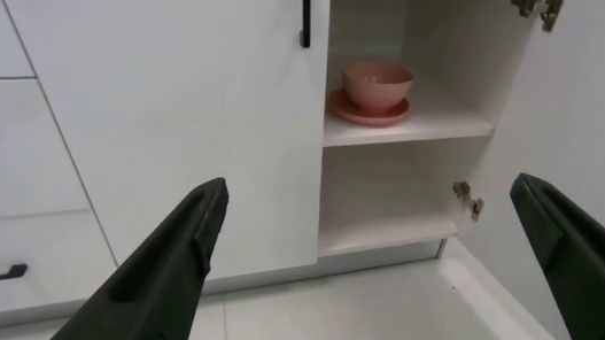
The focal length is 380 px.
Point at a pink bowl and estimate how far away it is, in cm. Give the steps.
Location: (378, 95)
Edge pixels: (344, 87), (410, 87)
Size in pixels = 410 - 344 = 66 px
Real size ≈ 12.4 cm
Distance from the camera = focal length · real size / size in pixels = 380 · 12.4 / 66 = 71.4 cm
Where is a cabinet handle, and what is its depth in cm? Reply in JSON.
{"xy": [307, 23], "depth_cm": 49.3}
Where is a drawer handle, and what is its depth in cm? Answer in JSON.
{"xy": [18, 269], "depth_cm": 61.8}
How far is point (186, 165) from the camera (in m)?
0.590
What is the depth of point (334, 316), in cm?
83.1
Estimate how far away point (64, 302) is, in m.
0.739
